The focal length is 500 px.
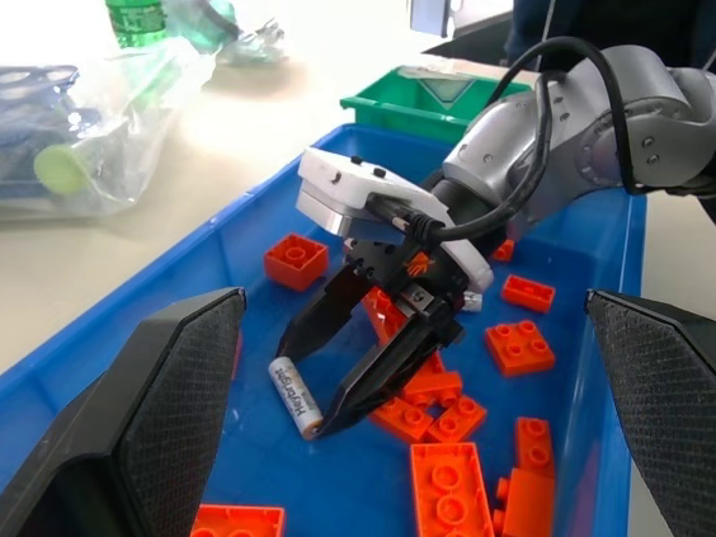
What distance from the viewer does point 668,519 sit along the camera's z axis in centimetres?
7.3

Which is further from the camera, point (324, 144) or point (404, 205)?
point (324, 144)

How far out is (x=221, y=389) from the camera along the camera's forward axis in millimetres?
89

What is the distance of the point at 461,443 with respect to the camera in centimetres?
22.6

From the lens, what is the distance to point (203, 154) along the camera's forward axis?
1.633 ft

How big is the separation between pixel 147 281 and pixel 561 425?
215mm

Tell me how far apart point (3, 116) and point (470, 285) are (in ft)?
1.16

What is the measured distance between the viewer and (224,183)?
450 millimetres

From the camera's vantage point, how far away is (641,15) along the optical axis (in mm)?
859

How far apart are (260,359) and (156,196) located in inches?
8.94

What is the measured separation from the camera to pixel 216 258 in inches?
11.17

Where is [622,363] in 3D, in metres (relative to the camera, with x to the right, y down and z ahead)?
(0.048, 0.017, 0.089)

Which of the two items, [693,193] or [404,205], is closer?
[404,205]

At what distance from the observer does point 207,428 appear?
0.08 meters

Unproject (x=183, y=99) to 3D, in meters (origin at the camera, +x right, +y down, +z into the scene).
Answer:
(-0.156, -0.151, 0.447)

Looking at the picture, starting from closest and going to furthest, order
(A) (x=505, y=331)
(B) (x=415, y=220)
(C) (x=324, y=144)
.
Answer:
(B) (x=415, y=220) < (A) (x=505, y=331) < (C) (x=324, y=144)

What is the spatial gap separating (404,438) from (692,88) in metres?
0.21

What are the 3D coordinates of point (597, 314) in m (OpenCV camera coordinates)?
(0.049, 0.009, 0.101)

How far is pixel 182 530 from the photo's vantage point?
0.234ft

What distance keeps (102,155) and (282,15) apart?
475mm

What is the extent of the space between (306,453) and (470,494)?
3.01 inches

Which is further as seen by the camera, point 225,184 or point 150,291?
point 225,184

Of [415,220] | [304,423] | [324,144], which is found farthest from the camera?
[324,144]
